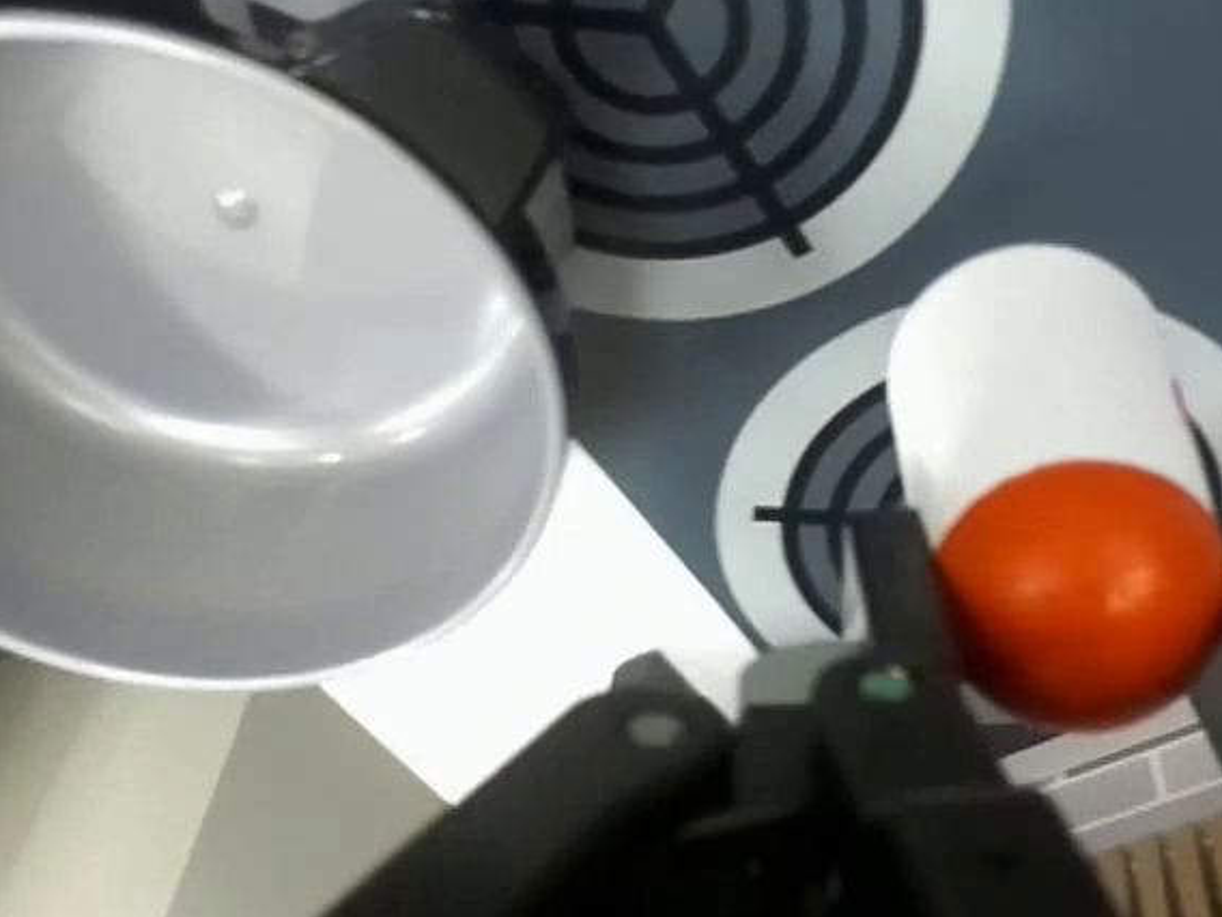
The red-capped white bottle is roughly 3.0 cm across.
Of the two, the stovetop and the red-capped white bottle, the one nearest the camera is the red-capped white bottle.
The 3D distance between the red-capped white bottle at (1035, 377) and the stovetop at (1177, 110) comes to 11.6 cm.
